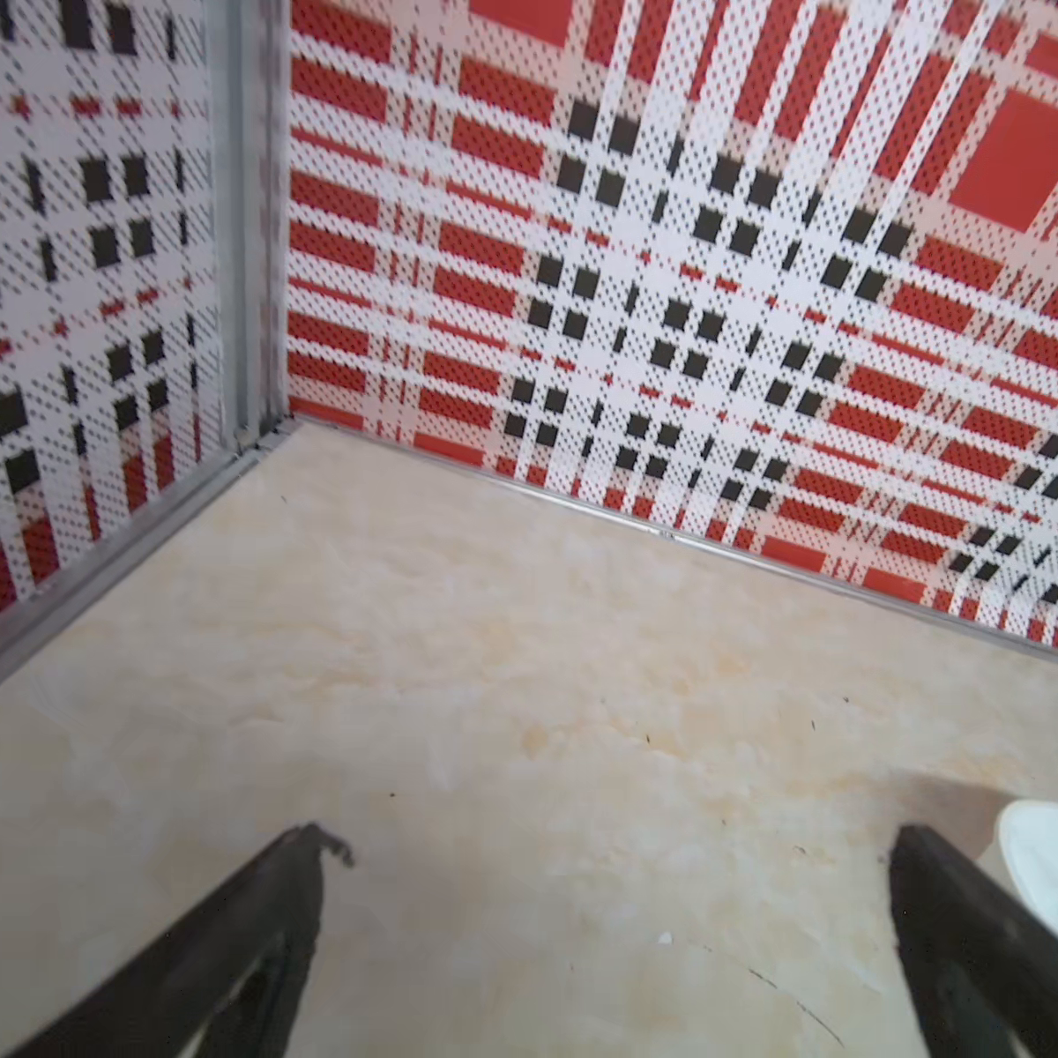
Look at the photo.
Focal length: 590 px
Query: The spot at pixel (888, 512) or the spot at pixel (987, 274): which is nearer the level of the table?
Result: the spot at pixel (888, 512)
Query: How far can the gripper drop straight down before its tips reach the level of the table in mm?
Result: approx. 185 millimeters
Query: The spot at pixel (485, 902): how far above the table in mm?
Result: approx. 0 millimeters
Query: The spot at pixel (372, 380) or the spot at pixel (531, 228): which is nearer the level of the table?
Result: the spot at pixel (372, 380)
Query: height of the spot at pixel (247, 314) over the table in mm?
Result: approx. 79 millimeters
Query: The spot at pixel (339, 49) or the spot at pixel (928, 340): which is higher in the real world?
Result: the spot at pixel (339, 49)
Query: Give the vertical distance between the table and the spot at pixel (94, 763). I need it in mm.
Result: approx. 0 millimeters
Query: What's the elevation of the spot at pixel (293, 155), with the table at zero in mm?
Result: approx. 187 millimeters
